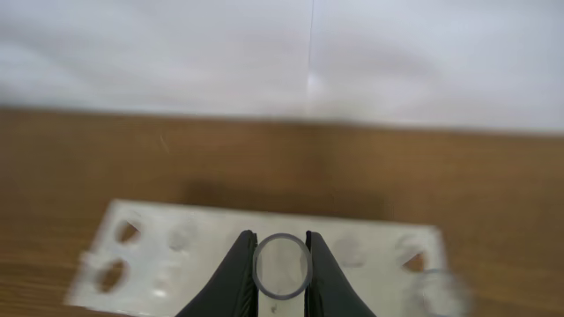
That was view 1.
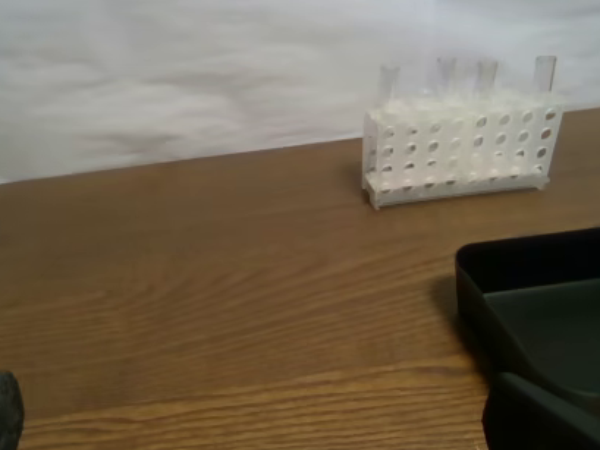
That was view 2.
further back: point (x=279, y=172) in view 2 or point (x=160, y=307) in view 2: point (x=279, y=172) in view 2
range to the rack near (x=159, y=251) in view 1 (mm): 242
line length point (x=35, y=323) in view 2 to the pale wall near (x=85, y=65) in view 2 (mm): 326
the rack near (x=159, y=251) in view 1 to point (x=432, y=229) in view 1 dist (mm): 234
